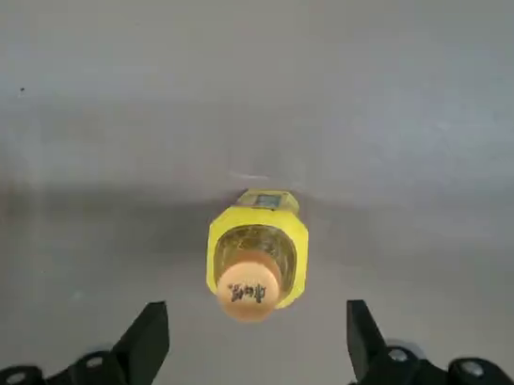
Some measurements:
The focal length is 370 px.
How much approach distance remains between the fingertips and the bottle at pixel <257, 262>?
11 millimeters.
